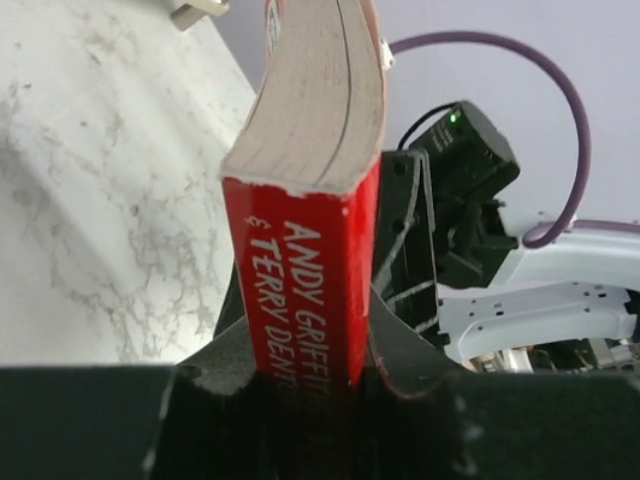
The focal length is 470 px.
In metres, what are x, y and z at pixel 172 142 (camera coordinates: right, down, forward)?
(-0.152, -0.101, 0.486)

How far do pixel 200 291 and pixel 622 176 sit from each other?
66.2 centimetres

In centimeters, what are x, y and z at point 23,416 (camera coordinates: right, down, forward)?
(-2.0, 1.2, 3.3)

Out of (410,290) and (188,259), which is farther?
(188,259)

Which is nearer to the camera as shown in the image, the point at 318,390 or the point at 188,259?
the point at 318,390

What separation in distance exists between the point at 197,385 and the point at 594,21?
76.7cm

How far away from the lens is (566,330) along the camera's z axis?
480 mm

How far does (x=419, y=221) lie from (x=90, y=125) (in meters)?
0.296

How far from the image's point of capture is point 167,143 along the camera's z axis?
1.571ft

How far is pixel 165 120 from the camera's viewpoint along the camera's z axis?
1.601ft

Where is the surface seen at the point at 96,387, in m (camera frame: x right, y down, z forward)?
(-0.016, 0.010, 0.034)

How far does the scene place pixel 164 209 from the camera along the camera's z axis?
0.441 metres

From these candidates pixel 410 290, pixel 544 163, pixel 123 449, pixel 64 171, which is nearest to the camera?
pixel 123 449

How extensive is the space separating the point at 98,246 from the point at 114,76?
0.601ft

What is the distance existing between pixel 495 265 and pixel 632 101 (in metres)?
0.464

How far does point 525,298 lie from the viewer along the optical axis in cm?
49.8

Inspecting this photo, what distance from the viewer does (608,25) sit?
0.620 metres

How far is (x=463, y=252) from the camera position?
0.374m

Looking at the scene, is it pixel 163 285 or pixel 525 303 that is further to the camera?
pixel 525 303

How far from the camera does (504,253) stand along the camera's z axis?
1.259ft

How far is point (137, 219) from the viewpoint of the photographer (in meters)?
0.408

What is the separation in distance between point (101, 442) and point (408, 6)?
0.727 m

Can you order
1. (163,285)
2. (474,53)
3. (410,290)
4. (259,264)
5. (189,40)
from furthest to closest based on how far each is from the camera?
(474,53)
(189,40)
(163,285)
(410,290)
(259,264)
